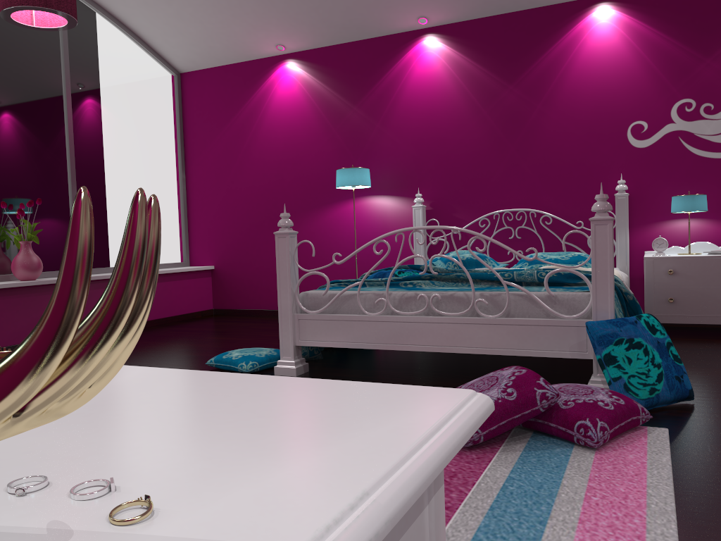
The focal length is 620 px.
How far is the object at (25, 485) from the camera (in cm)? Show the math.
Edges: (6, 490), (48, 480)
Actual span: about 2.3 cm
Span in the image = sqrt((48 - 6)^2 + (490 - 480)^2) = 43 px
Distance from the camera = focal length * actual span / span in the image = 620 * 2.3 / 43 = 33.2 cm
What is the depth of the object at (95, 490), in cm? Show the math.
Edges: (69, 494), (115, 484)
Actual span: about 2.4 cm
Span in the image = sqrt((115 - 69)^2 + (494 - 484)^2) = 47 px
Distance from the camera = focal length * actual span / span in the image = 620 * 2.4 / 47 = 31.7 cm
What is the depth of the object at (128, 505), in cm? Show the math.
Edges: (109, 520), (153, 505)
Actual span: about 2.2 cm
Span in the image = sqrt((153 - 109)^2 + (520 - 505)^2) = 46 px
Distance from the camera = focal length * actual span / span in the image = 620 * 2.2 / 46 = 29.7 cm
